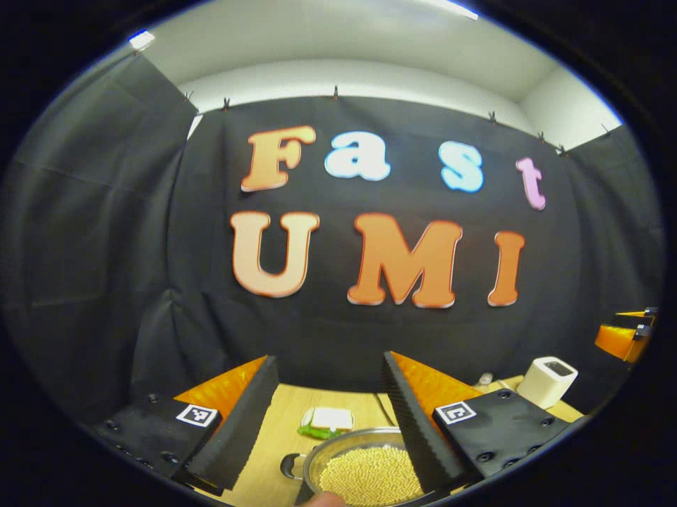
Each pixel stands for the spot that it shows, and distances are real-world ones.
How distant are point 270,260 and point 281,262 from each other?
0.038m

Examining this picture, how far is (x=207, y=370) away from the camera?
2.064 feet

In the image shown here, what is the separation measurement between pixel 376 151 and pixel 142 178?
0.819m

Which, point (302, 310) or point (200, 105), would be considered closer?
point (302, 310)

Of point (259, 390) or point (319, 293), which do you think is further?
point (319, 293)

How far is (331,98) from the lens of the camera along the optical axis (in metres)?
0.733

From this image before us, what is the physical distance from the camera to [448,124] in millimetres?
676

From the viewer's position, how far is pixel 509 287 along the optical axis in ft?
1.904

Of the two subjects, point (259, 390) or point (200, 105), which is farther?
point (200, 105)

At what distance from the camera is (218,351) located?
0.671 m

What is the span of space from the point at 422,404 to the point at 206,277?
2.599 feet

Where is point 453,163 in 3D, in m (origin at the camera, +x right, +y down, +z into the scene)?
(0.405, -0.356, 0.645)

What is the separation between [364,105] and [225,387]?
1006 mm

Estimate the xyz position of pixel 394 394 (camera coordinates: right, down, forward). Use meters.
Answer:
(0.033, 0.090, 0.100)

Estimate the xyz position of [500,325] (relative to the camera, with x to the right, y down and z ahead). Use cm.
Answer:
(56.1, 27.6, 57.7)

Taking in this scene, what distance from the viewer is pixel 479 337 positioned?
1.931 ft

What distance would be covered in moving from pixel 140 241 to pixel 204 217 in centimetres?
26.1

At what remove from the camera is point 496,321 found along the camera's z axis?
0.582 m

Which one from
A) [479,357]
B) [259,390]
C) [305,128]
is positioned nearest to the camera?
[259,390]

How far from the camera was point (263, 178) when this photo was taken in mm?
691

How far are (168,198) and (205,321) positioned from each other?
554 mm

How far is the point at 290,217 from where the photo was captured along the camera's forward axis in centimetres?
66.5

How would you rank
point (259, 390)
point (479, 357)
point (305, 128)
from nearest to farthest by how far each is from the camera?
point (259, 390)
point (479, 357)
point (305, 128)
